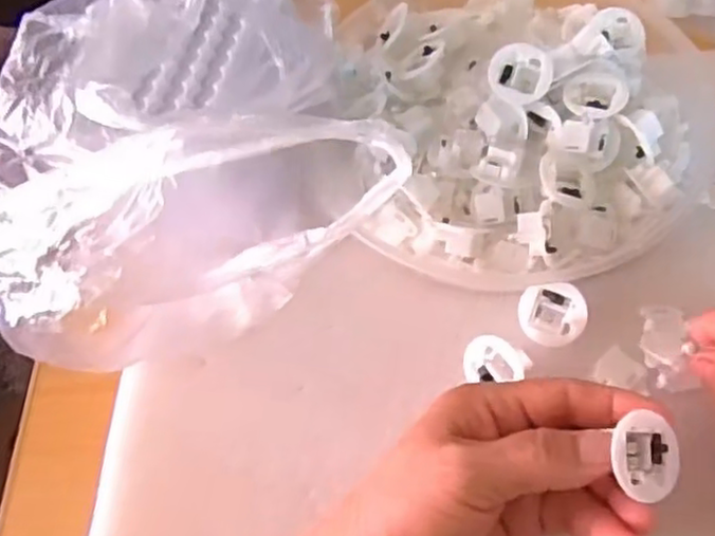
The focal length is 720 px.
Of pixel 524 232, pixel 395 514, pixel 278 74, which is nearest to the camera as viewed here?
pixel 395 514

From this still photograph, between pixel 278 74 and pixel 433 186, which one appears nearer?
pixel 278 74

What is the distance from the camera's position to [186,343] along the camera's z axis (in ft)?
1.22

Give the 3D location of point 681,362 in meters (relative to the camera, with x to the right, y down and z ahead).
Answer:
(0.153, 0.045, 0.326)

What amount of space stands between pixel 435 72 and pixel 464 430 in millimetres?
219

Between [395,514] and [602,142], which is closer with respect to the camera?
[395,514]

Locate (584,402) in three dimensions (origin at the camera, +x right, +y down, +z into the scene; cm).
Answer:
(9.0, 5.4, 28.0)

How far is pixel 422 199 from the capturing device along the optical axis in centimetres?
36.5

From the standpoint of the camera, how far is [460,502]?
253 mm

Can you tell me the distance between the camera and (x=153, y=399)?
0.36 meters

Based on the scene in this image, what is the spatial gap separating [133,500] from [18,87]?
194mm

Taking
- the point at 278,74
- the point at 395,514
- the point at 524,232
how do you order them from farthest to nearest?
the point at 524,232
the point at 278,74
the point at 395,514

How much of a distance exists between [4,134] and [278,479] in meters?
0.20

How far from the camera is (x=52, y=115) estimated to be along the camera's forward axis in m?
0.34

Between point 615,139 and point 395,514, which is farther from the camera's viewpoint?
point 615,139

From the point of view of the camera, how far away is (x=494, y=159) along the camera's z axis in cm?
35.8

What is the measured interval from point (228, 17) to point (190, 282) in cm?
13.4

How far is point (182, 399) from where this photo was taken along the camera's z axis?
361mm

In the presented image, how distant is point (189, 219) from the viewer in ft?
1.21

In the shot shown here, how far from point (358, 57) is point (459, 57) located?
0.194 feet

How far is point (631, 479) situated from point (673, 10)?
333 mm

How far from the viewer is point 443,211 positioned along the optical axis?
377 millimetres

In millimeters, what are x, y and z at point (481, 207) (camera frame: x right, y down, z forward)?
(63, -30, 360)
